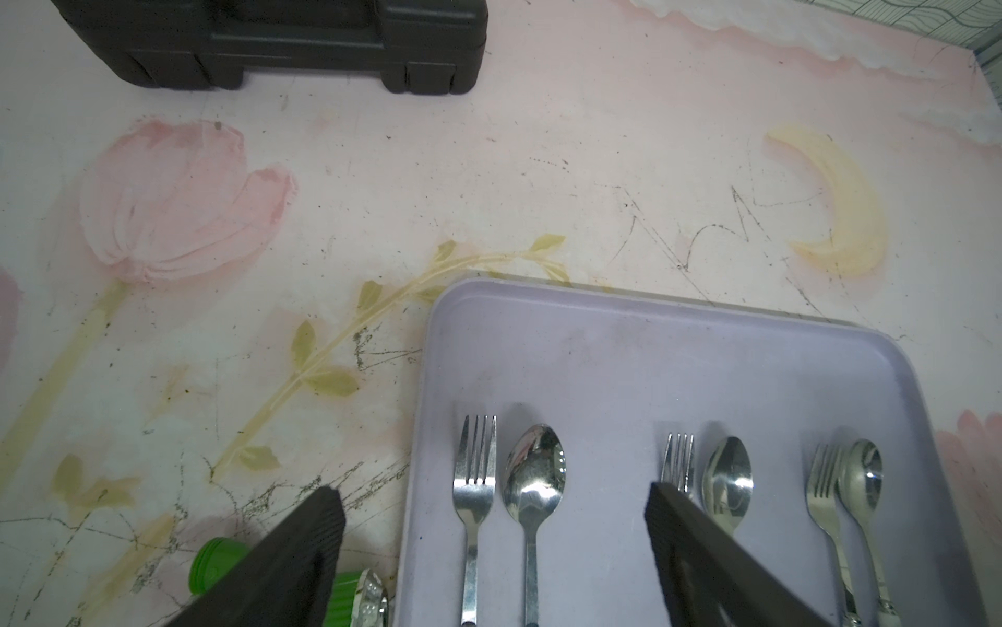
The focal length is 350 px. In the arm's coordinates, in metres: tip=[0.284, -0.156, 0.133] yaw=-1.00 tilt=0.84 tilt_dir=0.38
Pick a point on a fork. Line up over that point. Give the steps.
Fork: pixel (478, 451)
Where the gripper would land: (456, 474)
Offset right in the picture ≈ 0.012 m
Offset up in the picture ≈ 0.011 m
Picture right, in the arm's axes = (cos(yaw), sin(yaw)) = (cos(-1.00), sin(-1.00)) = (0.540, -0.841)
Picture up, in the arm's axes = (-sin(yaw), cos(yaw)) = (0.841, 0.540)
Move = offset right × picture right + offset up × picture up = 0.012 × (0.540, -0.841) + 0.011 × (0.841, 0.540) = (0.016, -0.004) m
New position = tip + move = (0.284, -0.156) + (0.016, -0.004) = (0.300, -0.160) m
Distance to move = √(0.016² + (-0.004)²) = 0.016 m
Lined up before moving (within 0.02 m)? 0.016 < 0.02, so yes
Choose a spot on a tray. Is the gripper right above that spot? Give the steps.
Tray: pixel (617, 369)
Where the gripper would land: (456, 474)
Offset right in the picture ≈ 0.108 m
Offset up in the picture ≈ 0.059 m
Picture right, in the arm's axes = (cos(yaw), sin(yaw)) = (cos(-1.00), sin(-1.00)) = (0.540, -0.841)
Picture up, in the arm's axes = (-sin(yaw), cos(yaw)) = (0.841, 0.540)
Move = offset right × picture right + offset up × picture up = 0.108 × (0.540, -0.841) + 0.059 × (0.841, 0.540) = (0.108, -0.059) m
New position = tip + move = (0.284, -0.156) + (0.108, -0.059) = (0.392, -0.215) m
Distance to move = √(0.108² + (-0.059)²) = 0.123 m
Lined up (within 0.02 m)? 0.123 ≥ 0.02, so no
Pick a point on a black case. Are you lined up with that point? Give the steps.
Black case: pixel (179, 44)
Where the gripper would land: (456, 474)
Offset right in the picture ≈ -0.170 m
Offset up in the picture ≈ 0.218 m
Picture right, in the arm's axes = (cos(yaw), sin(yaw)) = (cos(-1.00), sin(-1.00)) = (0.540, -0.841)
Picture up, in the arm's axes = (-sin(yaw), cos(yaw)) = (0.841, 0.540)
Move = offset right × picture right + offset up × picture up = -0.170 × (0.540, -0.841) + 0.218 × (0.841, 0.540) = (0.092, 0.261) m
New position = tip + move = (0.284, -0.156) + (0.092, 0.261) = (0.376, 0.105) m
Distance to move = √(0.092² + 0.261²) = 0.277 m
Lined up (within 0.02 m)? 0.277 ≥ 0.02, so no
